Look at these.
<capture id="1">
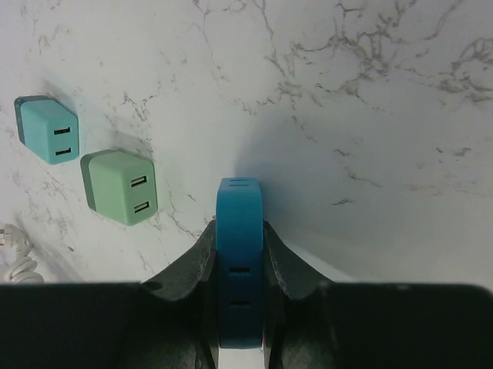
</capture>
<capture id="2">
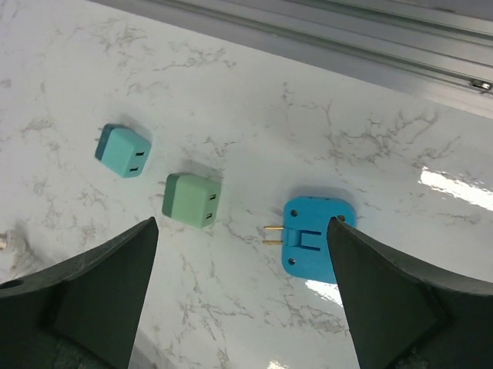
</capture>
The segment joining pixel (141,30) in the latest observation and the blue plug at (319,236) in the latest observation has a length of 10.4 inches.
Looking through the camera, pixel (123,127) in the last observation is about 12.1 inches away.
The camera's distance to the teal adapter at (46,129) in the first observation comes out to 8.6 inches.
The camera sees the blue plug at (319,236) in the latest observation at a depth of 9.1 inches.
